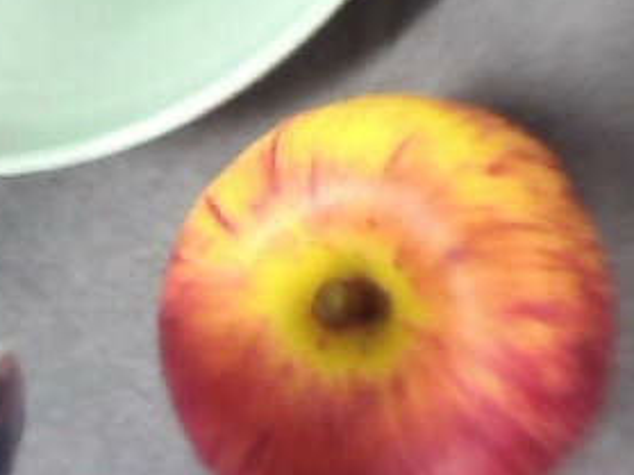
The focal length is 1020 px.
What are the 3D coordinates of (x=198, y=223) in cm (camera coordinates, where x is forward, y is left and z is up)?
(15.6, 1.8, 0.2)

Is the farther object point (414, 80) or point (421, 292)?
point (414, 80)

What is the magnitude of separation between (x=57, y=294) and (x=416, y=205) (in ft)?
0.365

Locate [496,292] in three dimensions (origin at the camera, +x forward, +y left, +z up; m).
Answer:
(0.137, -0.024, -0.007)

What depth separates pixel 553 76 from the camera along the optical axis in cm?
20.2

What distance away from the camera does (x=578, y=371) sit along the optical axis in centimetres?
13.9

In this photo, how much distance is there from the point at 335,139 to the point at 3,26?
11.5 cm

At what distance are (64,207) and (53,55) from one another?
0.033 m

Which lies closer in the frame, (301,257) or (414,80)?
(301,257)

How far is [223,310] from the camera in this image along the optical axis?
0.150 metres

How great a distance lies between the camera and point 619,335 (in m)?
0.195

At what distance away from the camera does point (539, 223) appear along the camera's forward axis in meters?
0.140

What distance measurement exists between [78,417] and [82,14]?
0.284 ft

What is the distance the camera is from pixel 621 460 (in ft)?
0.635

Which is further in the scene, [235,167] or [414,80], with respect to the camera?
[414,80]

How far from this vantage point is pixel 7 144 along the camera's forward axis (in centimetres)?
21.0

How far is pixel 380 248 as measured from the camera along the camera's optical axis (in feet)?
0.470

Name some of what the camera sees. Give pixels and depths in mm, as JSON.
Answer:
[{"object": "apple", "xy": [389, 319], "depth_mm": 144}]
